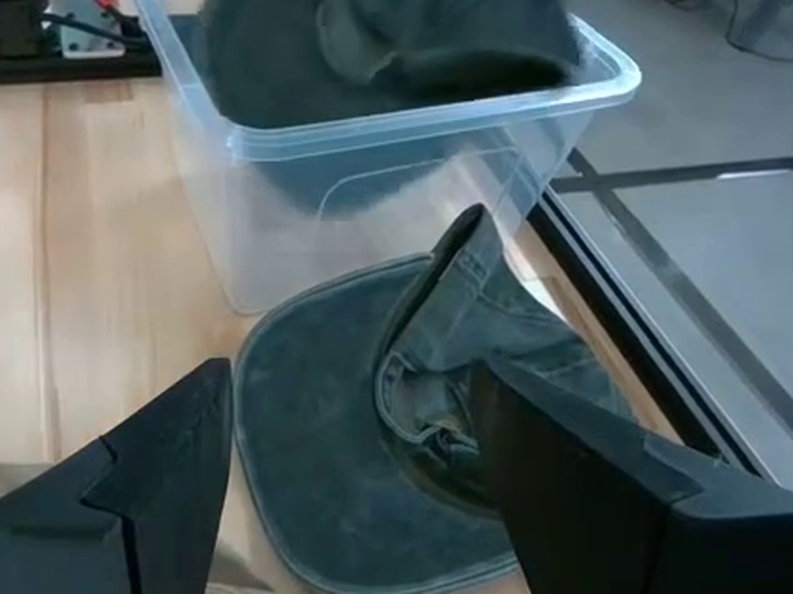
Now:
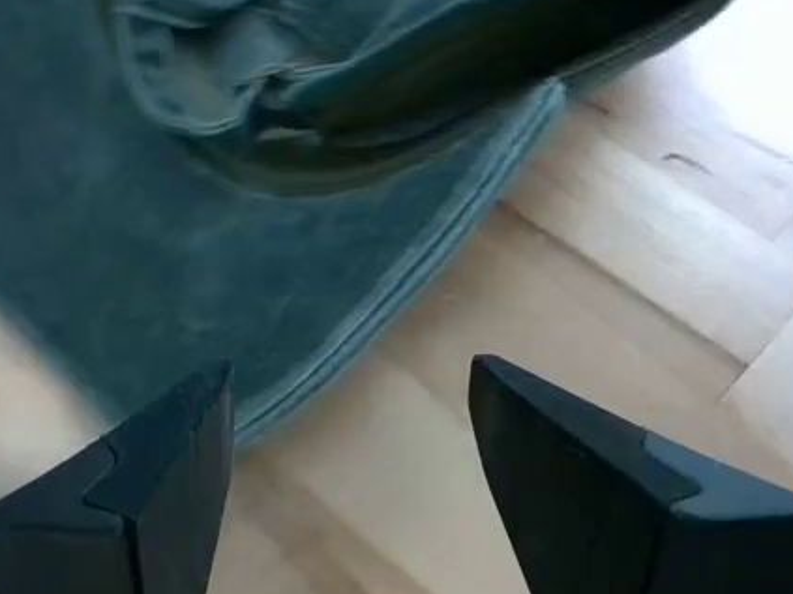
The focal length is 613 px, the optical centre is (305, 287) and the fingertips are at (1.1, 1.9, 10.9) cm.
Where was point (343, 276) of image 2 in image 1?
[443, 553]
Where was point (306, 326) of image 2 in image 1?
[414, 567]
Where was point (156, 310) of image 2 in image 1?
[330, 505]
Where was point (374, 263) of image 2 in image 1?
[462, 557]
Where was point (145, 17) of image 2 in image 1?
[399, 359]
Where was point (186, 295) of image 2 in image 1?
[351, 508]
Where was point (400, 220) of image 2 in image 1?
[482, 544]
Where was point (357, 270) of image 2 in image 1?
[451, 555]
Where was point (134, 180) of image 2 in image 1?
[350, 432]
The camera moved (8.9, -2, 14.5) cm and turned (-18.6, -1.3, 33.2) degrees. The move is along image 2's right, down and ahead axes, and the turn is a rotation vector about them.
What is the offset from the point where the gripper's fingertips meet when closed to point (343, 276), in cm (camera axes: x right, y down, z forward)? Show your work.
Match in image 1: (443, 553)
Lens distortion: small
Without the rotation = (443, 553) rotated by (18.6, 1.3, -33.2) degrees = (511, 237)
Shift in x = 511 - 343 = 168 px
Pixels from centre = 511 - 305 = 206 px
Depth = (focal length * move right - pixels from centre * move ahead) / shift = (613 * 8.9 - 206 * 14.5) / 168 = (5455.7 - 2987) / 168 = 2468.7 / 168 = 14.7 cm
Right of the camera = (x - centre x) * depth / focal length = (343 - 305) * 14.7 / 613 = 0.9 cm
Down from the camera = (y - centre y) * depth / focal length = (276 - 287) * 14.7 / 613 = -0.3 cm
Offset = (right, down, depth) - fingertips = (0.9, -0.3, 14.7) - (1.1, 1.9, 10.9) = (-0.2, -2.2, 3.8) cm
Between the fingers? no
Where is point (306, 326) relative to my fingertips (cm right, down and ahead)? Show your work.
Match in image 1: (414, 567)
Lens distortion: small
Without the rotation = (414, 567) rotated by (18.6, 1.3, -33.2) degrees = (493, 262)
Shift in x = 493 - 306 = 187 px
Pixels from centre = 493 - 305 = 188 px
Depth = (focal length * move right - pixels from centre * move ahead) / shift = (613 * 8.9 - 188 * 14.5) / 187 = (5455.7 - 2726) / 187 = 2729.7 / 187 = 14.6 cm
Right of the camera = (x - centre x) * depth / focal length = (306 - 305) * 14.6 / 613 = 0.0 cm
Down from the camera = (y - centre y) * depth / focal length = (326 - 287) * 14.6 / 613 = 0.9 cm
Offset = (right, down, depth) - fingertips = (0.0, 0.9, 14.6) - (1.1, 1.9, 10.9) = (-1.1, -1.0, 3.7) cm
Between the fingers? no
